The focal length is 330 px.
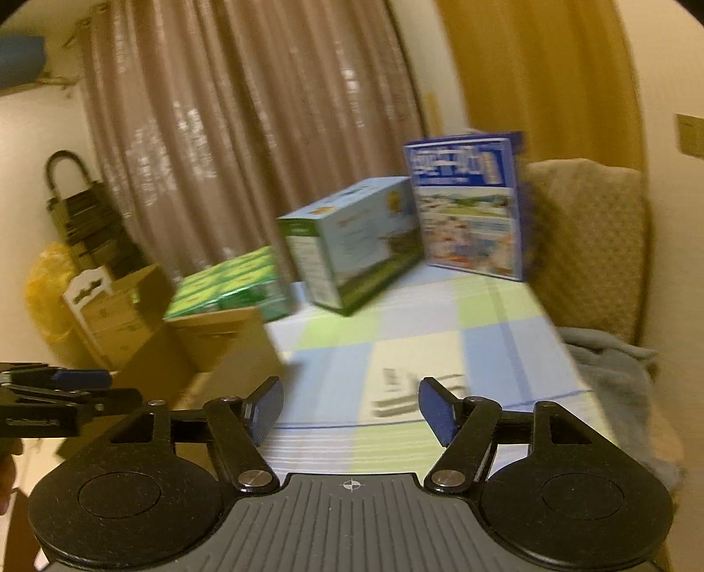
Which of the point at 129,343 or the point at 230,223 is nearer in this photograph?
the point at 129,343

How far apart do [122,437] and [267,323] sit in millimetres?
648

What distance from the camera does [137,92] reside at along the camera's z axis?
1.26 meters

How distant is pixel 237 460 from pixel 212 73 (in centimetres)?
177.3

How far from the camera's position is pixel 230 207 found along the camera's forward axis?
5.260 ft

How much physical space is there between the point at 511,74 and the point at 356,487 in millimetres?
772

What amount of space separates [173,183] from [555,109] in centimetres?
176.9

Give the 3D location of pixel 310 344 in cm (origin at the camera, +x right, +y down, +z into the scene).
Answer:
(-7.6, 7.4, 59.3)

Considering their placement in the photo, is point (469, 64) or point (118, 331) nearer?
point (469, 64)

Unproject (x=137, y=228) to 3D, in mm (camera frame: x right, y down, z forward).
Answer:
(-1361, -477, 1729)

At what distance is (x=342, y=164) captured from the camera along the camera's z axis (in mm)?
1434

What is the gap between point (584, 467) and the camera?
0.05 metres

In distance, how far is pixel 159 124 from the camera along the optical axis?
1.37 m

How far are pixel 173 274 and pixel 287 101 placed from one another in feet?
4.03

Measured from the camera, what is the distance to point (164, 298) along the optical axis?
1.27 metres

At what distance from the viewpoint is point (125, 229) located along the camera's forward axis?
173.2 cm

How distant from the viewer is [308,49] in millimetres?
1177

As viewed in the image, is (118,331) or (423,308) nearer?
(423,308)

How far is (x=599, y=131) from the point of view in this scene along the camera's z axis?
53.3 cm

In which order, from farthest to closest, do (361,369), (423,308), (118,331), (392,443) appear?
1. (118,331)
2. (423,308)
3. (361,369)
4. (392,443)

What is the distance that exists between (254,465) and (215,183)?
1.75 metres

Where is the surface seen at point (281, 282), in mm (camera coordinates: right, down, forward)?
(-153, -46, 703)

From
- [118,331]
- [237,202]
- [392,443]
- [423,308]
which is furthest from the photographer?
[237,202]
